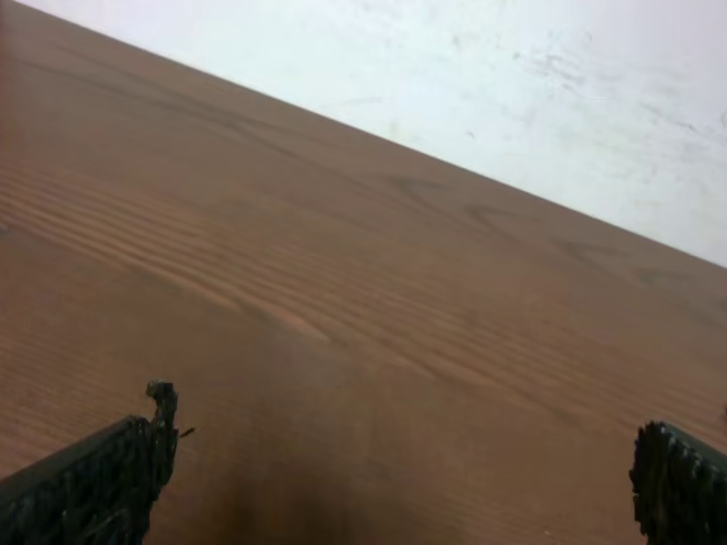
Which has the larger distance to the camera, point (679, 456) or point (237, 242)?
Point (237, 242).

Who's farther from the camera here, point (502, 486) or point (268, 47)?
Point (268, 47).

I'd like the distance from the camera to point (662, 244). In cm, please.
59.1 cm.

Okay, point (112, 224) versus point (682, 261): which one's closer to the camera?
Point (112, 224).

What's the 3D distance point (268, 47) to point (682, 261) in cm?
55.0 cm.

